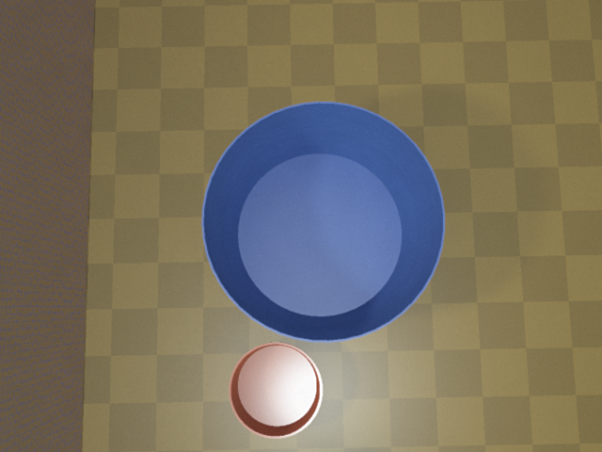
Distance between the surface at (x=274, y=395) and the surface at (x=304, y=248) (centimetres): 14.1
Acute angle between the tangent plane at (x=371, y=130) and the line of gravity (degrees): 7
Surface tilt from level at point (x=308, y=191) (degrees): 0
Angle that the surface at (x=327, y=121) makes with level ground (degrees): 82
